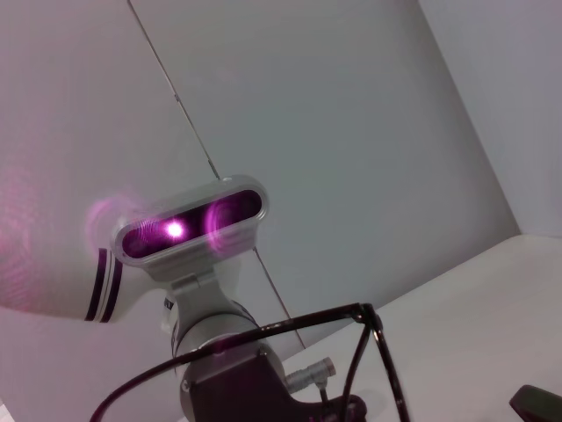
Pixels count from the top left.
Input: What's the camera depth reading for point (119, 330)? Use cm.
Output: The depth is 67.6 cm.
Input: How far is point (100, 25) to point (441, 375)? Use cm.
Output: Estimated: 56.0 cm.
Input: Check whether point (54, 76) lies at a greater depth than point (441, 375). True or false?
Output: true
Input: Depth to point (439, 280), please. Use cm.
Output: Close to 78.7 cm.
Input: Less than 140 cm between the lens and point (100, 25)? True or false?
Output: true
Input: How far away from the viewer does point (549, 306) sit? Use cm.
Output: Approximately 59.6 cm.
